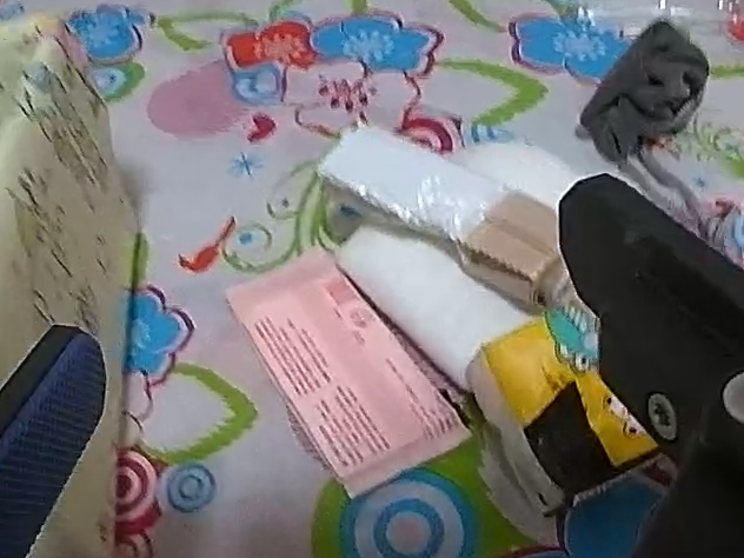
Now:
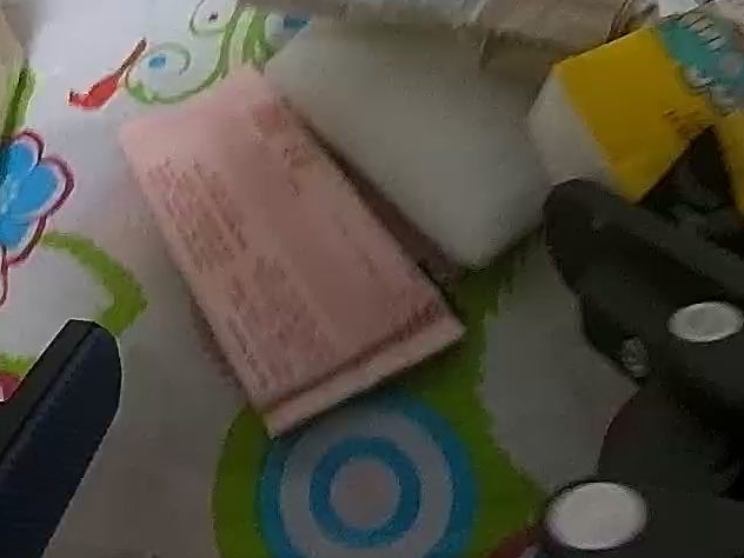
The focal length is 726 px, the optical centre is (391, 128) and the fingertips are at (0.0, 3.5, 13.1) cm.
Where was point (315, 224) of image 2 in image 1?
[374, 366]
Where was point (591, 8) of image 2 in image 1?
[544, 250]
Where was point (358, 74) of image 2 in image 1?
[399, 264]
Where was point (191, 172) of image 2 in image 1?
[286, 327]
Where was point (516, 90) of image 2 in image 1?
[502, 295]
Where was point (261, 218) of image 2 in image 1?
[338, 360]
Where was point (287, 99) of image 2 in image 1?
[350, 277]
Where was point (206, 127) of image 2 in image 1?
[292, 294]
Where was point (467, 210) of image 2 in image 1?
[474, 358]
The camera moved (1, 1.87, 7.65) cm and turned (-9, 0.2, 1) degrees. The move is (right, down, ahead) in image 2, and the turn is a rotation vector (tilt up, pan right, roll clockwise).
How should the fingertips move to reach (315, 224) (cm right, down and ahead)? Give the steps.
Same point in image 1: (374, 366)
Lens distortion: small
Corrected for the turn = (374, 366) rotated by (9, -0.2, -1) degrees = (375, 245)
Shift in x = 375 - 315 = 60 px
Pixels from centre = 375 - 391 = -16 px
Depth = (focal length · move right - pixels from centre · move ahead) / shift = (726 · 1 - (-16) · 7.65) / 60 = (726 - (-122.4)) / 60 = 848.4 / 60 = 14.1 cm
Right of the camera = (x - centre x) · depth / focal length = (315 - 391) · 14.1 / 726 = -1.5 cm
Down from the camera = (y - centre y) · depth / focal length = (224 - 128) · 14.1 / 726 = 1.9 cm
From the fingertips = (right, down, depth) - fingertips = (-1.5, 1.9, 14.1) - (0.0, 3.5, 13.1) = (-1.5, -1.6, 1.0) cm
Is that point where the fingertips would close? maybe
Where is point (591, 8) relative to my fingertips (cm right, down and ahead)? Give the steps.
Same point in image 1: (544, 250)
Lens distortion: too large to triangulate
Depth by eye ≈ 13.7 cm
Right of the camera = (x - centre x) · depth / focal length = (591 - 391) · 13.7 / 726 = 3.8 cm
Down from the camera = (y - centre y) · depth / focal length = (8 - 128) · 13.7 / 726 = -2.3 cm
From the fingertips = (right, down, depth) - fingertips = (3.8, -2.3, 13.7) - (0.0, 3.5, 13.1) = (3.8, -5.8, 0.6) cm
Is that point where the fingertips would close? no
